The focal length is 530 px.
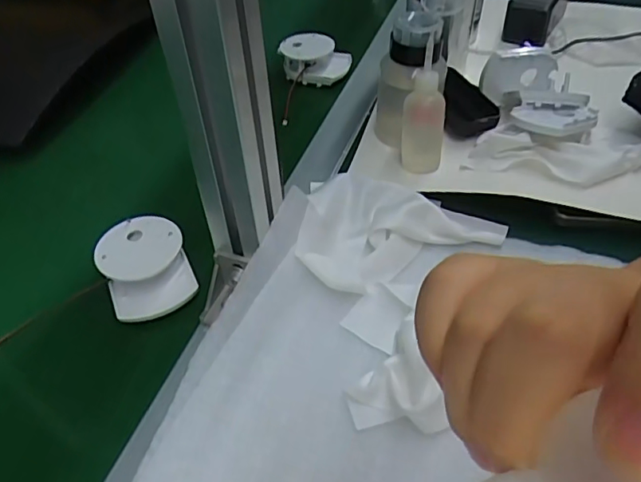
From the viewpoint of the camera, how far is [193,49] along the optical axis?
0.911 ft

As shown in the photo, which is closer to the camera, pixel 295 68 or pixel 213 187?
pixel 213 187

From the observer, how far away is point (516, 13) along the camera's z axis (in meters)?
0.645

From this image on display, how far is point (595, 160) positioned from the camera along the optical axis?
0.450m

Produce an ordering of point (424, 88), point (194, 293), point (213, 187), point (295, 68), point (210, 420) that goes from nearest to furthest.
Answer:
point (210, 420) → point (213, 187) → point (194, 293) → point (424, 88) → point (295, 68)

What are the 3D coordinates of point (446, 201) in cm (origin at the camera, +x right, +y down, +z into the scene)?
(10.8, -3.4, 45.1)

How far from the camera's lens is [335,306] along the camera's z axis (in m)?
0.367

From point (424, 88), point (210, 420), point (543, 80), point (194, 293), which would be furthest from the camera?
point (543, 80)

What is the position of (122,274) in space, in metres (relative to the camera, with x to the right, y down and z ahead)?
(-0.144, 0.025, 0.382)

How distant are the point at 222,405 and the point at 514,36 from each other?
23.89 inches

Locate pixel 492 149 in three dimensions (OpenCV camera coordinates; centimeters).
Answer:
(15.7, -8.4, 48.3)

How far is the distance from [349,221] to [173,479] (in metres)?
0.218

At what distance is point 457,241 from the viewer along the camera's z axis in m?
0.412

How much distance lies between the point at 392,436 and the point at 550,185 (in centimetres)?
25.5

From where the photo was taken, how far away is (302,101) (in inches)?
25.75

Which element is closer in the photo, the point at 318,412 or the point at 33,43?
the point at 318,412

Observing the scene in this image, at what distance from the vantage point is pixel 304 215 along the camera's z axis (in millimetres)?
391

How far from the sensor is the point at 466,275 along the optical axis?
5.94 inches

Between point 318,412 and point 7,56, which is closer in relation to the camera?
point 318,412

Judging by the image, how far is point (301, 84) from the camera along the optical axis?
25.06 inches

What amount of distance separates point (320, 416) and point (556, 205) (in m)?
0.255

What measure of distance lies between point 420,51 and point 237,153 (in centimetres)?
23.3

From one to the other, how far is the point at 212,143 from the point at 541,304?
242 mm
